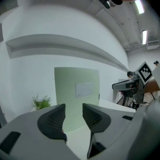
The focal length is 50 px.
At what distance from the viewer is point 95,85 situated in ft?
0.81

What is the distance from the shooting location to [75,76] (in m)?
0.18

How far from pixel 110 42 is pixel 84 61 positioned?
3.052ft

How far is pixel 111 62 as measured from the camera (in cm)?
115.7

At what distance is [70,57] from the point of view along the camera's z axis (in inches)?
21.96

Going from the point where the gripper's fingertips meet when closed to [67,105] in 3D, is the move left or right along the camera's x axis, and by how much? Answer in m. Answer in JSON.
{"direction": "left", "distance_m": 0.041}

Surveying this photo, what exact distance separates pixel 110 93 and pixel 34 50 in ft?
5.34

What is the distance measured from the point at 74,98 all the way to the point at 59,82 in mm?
87

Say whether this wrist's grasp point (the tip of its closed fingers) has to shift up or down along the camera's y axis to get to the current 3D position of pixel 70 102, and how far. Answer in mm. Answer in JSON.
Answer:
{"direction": "down", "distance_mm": 37}

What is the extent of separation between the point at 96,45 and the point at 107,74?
2.206 feet

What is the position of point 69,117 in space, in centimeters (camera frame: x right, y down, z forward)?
(-4.3, 16.5, 17.3)

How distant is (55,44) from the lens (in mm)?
454

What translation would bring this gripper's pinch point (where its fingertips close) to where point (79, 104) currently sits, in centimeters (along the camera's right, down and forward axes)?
(0.7, 5.4, 8.6)

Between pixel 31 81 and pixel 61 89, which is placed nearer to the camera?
pixel 61 89

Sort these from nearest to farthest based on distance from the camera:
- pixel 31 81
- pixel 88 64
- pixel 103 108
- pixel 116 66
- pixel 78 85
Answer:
pixel 103 108 → pixel 78 85 → pixel 31 81 → pixel 88 64 → pixel 116 66

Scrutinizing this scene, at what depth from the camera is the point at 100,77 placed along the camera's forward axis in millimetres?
863

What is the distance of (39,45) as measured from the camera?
35.2cm

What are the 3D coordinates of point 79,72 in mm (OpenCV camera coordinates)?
(-3, -29, 191)

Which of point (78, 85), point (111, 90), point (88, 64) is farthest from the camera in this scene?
point (111, 90)

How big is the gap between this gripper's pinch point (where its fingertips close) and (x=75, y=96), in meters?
0.08

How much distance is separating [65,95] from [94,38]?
840 millimetres

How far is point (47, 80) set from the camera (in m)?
0.42

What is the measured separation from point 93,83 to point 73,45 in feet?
1.94

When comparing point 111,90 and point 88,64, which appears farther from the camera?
point 111,90

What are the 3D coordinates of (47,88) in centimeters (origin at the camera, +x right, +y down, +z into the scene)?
(-34.1, 9.5, 42.0)

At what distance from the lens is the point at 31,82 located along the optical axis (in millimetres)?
332

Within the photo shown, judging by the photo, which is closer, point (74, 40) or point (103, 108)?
point (103, 108)
